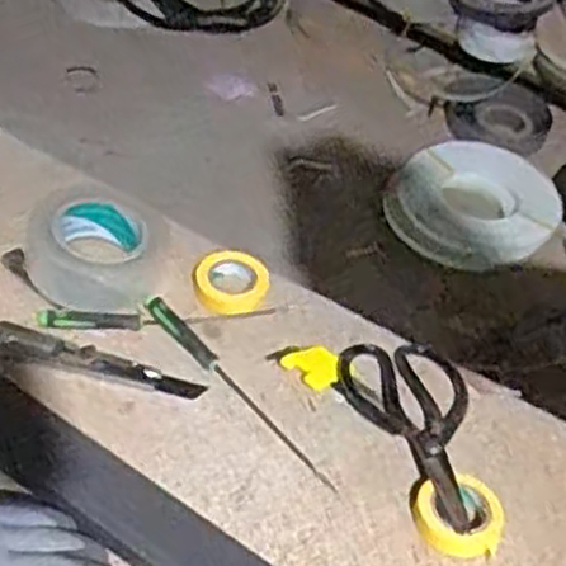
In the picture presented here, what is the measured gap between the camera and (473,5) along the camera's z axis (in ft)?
8.770

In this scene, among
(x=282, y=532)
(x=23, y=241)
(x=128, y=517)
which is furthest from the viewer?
(x=23, y=241)

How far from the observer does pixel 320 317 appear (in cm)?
83.5

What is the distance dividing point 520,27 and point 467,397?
2.063 m

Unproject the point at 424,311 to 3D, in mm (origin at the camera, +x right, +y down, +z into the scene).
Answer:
(332, 68, 2236)

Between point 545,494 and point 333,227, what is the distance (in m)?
1.703

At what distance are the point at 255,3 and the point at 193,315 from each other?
2127mm

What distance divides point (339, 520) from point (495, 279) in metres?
1.544

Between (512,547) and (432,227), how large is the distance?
1.602 m

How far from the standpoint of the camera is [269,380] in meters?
0.784

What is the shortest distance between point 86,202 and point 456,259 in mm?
1504

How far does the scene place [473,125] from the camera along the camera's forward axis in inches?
102.24

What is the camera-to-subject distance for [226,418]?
0.748 m

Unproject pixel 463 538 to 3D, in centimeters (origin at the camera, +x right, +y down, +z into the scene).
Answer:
(13.1, 18.7, 69.1)

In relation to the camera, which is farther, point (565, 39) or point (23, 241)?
point (565, 39)

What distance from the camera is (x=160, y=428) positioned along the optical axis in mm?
731

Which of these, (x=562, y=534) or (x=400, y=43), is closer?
(x=562, y=534)

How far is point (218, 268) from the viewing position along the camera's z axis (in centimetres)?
84.5

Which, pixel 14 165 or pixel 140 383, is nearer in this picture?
pixel 140 383

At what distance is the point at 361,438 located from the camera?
75.2cm

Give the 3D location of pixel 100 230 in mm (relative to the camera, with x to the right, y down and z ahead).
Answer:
(-165, -48, 830)

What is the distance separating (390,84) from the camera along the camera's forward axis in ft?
8.662

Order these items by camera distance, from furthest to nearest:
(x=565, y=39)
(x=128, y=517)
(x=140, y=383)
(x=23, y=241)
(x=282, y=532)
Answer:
(x=565, y=39)
(x=23, y=241)
(x=140, y=383)
(x=282, y=532)
(x=128, y=517)
